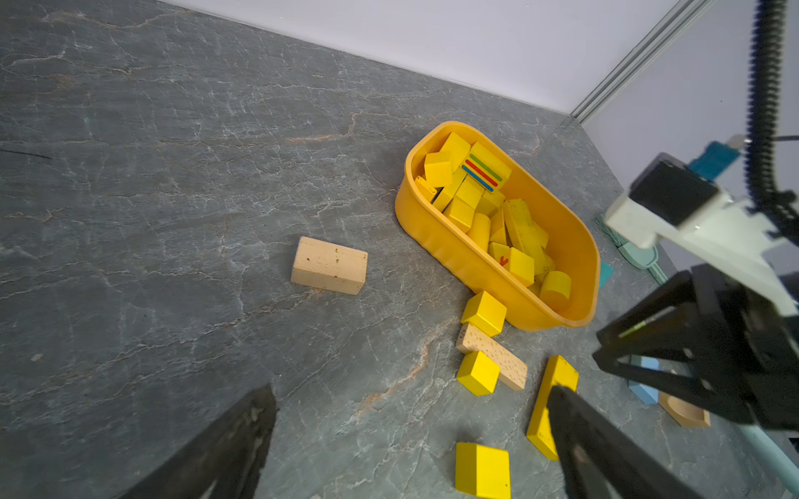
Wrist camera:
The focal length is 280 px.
If someone dragged the yellow cylinder @ 481,222 to the yellow block @ 481,463, would that drag bring the object closer to the camera or farther from it? Answer: closer
Tell me whether the yellow cylinder @ 481,222 needs to go down or up in the image to reach the yellow cube @ 484,312. Answer: down
Horizontally, is the yellow block @ 481,463 to the left or right of the gripper in the frame? Answer: right
i want the yellow cube @ 484,312 where the yellow block @ 481,463 is. how far left/right, up/down and forward/back in camera terms? Use centimeters. Answer: 2 left / 9 down / 6 back
Moving the gripper left: does that take it toward the yellow cylinder @ 481,222? Write 1 for yes and 0 for no. Answer: 0
